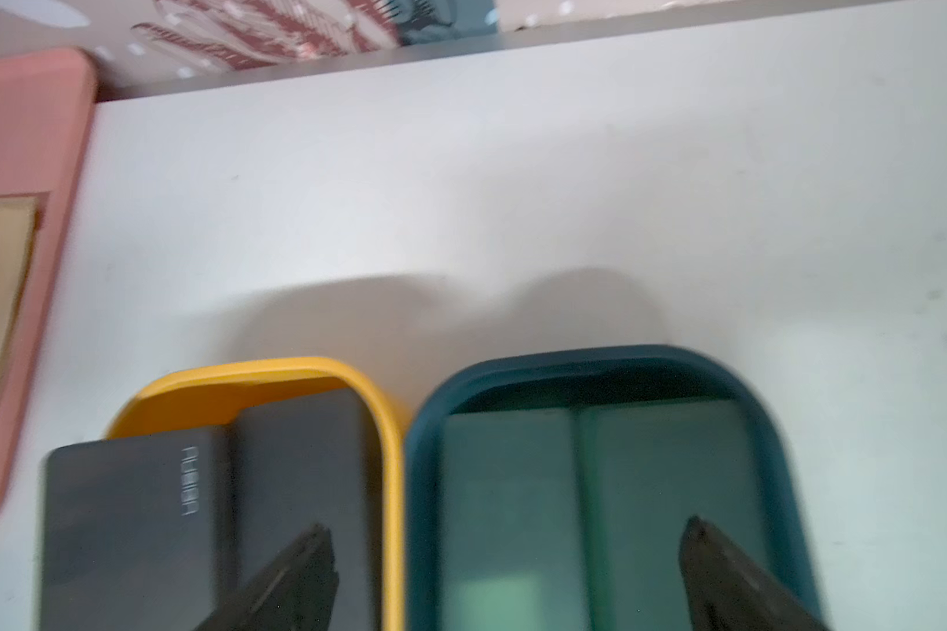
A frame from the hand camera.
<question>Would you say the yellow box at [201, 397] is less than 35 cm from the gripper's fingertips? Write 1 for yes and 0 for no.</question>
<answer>1</answer>
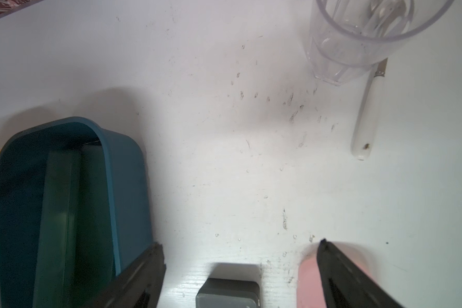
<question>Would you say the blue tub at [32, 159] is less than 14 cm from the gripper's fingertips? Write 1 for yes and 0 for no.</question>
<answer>0</answer>
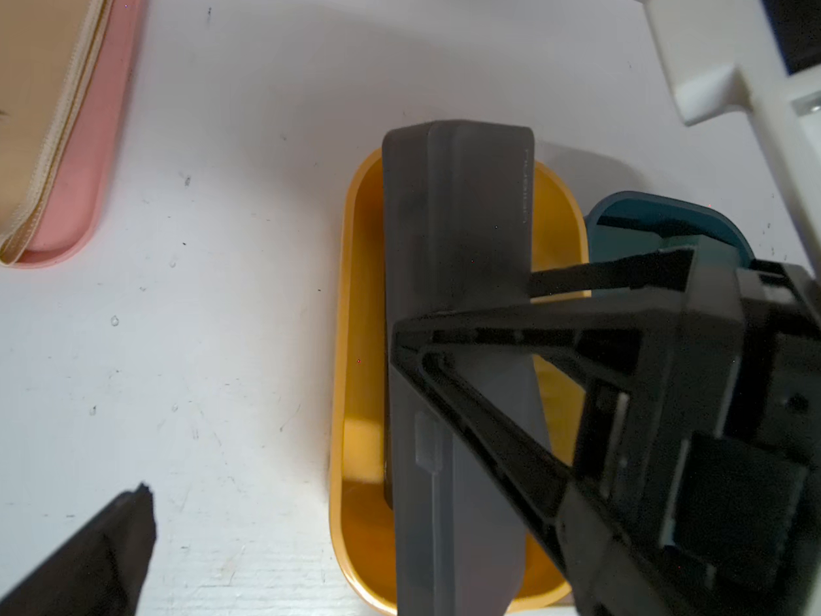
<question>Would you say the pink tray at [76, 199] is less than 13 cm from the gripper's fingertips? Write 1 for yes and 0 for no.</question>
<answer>0</answer>
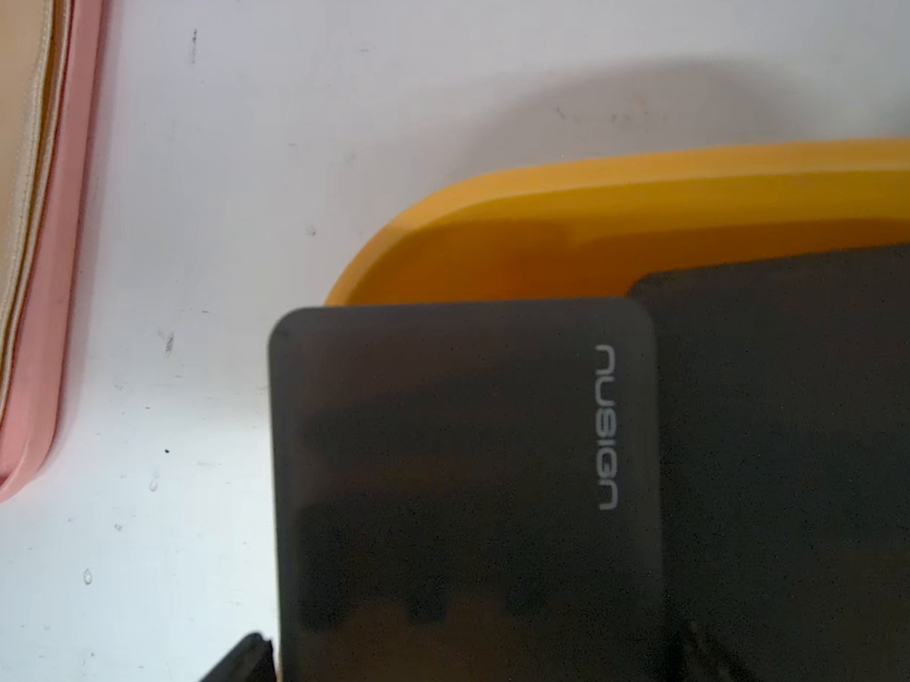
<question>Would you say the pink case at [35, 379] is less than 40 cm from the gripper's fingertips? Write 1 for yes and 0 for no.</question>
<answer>1</answer>
